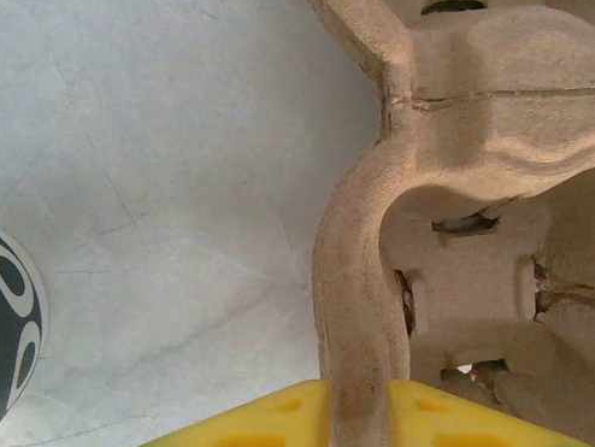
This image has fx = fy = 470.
<question>30 mm forward along the gripper axis — would that still leave it short of the pulp carrier at <519, 237>?</question>
<answer>Yes</answer>
<question>To point the jaws dead-on at the pulp carrier at <519, 237>, how much should they move horizontally and vertically in the gripper's frame?</question>
<answer>Right: 52 mm, up: 3 mm</answer>
